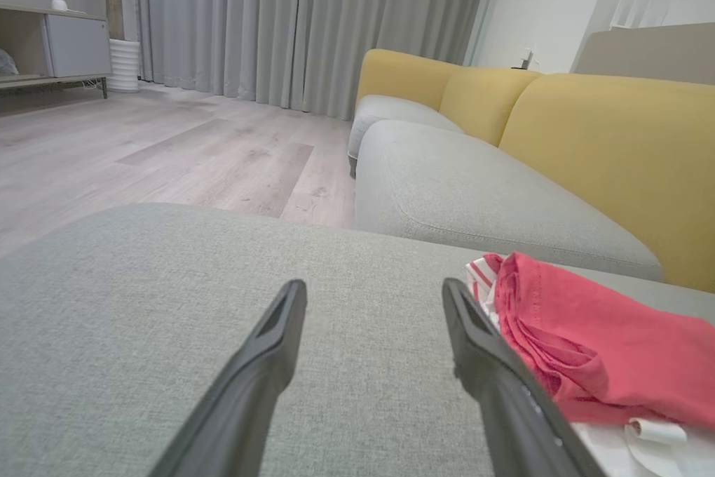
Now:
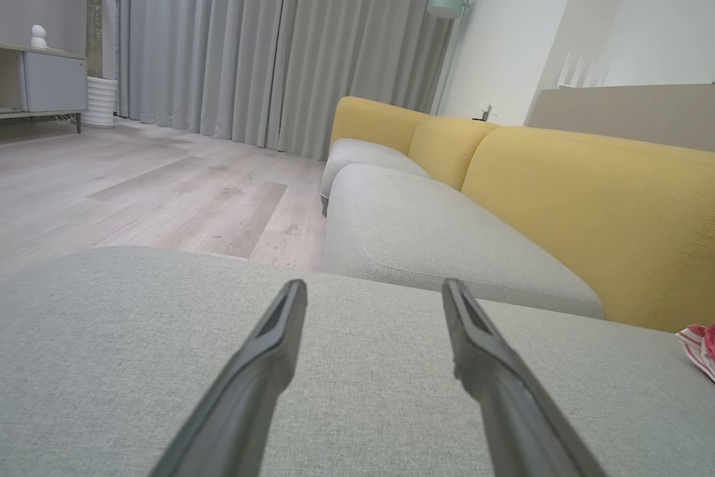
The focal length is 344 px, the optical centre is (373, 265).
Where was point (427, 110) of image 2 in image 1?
[459, 61]
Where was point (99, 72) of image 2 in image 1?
[121, 34]
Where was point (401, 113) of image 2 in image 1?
[431, 65]
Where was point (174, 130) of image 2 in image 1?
[198, 92]
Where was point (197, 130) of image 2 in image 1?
[221, 92]
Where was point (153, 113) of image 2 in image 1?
[176, 75]
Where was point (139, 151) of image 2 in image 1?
[164, 114]
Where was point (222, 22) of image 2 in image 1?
out of view
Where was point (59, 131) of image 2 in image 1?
[87, 97]
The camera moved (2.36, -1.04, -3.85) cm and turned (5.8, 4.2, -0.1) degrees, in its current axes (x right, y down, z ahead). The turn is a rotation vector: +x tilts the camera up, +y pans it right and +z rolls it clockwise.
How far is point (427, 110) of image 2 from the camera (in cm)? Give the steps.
Match in image 1: (459, 61)
Lens distortion: small
Without the rotation = (459, 61) rotated by (-5.8, -4.2, 0.1) degrees = (429, 108)
Shift in x = 429 - 427 = 2 px, too small to triangulate
Estimated depth ~ 354.0 cm
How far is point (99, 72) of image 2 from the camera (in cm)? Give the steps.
Match in image 1: (121, 34)
Lens distortion: too large to triangulate
Estimated depth ~ 247.4 cm
